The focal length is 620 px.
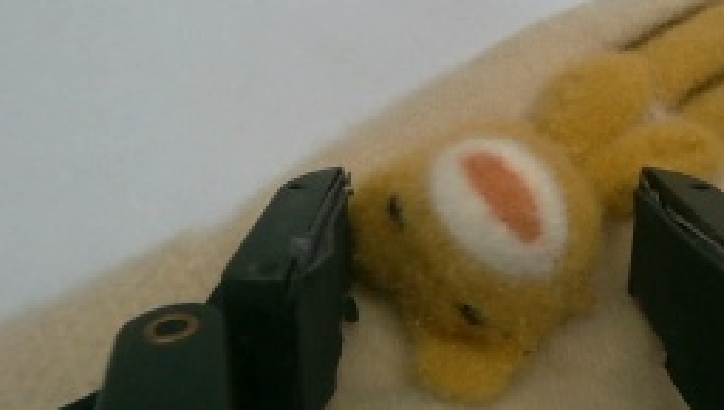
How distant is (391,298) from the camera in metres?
0.086

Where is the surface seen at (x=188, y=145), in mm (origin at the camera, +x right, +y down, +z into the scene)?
(-37, -13, 139)

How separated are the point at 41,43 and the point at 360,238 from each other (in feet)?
0.368

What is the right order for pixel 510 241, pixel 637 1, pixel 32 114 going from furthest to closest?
pixel 32 114 → pixel 637 1 → pixel 510 241

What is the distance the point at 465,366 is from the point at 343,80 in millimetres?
85

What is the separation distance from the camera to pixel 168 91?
0.480 feet

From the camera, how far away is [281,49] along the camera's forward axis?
0.492 feet

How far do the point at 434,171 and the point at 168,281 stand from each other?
0.041 meters

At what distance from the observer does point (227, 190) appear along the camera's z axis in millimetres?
133

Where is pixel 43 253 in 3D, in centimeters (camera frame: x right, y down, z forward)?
(-6.1, 0.9, 12.9)

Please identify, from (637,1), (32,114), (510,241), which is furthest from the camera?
(32,114)

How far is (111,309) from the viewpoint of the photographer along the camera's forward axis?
3.56 inches

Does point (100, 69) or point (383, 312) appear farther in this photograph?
point (100, 69)

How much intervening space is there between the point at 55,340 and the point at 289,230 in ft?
0.122

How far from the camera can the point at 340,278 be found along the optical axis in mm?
83

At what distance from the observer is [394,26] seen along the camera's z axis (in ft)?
0.496

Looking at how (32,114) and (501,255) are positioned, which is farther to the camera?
(32,114)

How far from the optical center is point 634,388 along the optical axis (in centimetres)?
7.9

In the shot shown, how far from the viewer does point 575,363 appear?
0.265ft

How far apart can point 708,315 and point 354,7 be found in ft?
0.381

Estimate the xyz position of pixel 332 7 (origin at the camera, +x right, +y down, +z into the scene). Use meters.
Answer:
(-0.007, -0.050, 0.156)

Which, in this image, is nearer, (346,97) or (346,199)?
(346,199)
